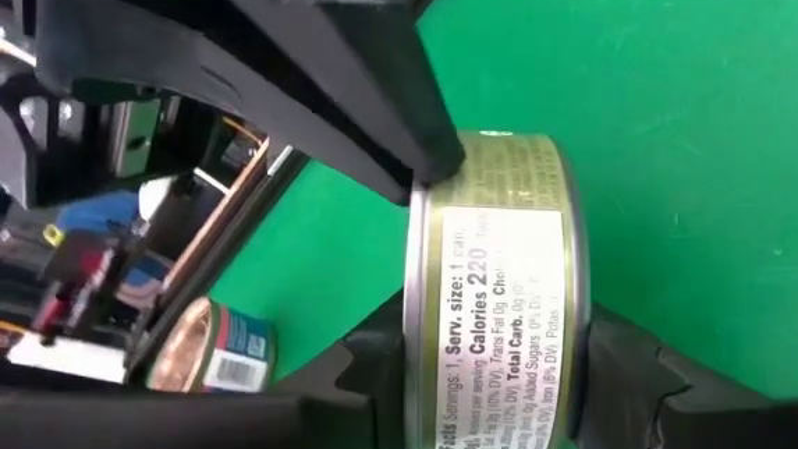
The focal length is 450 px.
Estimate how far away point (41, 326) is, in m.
1.900
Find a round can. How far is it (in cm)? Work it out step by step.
Location: (496, 311)
Edge pixels: (404, 299), (588, 299)
Span in pixels = 588 - 404 = 184 px
Physical span: about 3.3 cm
Depth = focal length * physical span / span in pixels = 450 * 3.3 / 184 = 8.1 cm
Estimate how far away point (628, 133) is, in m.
0.159
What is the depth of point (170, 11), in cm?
8.6
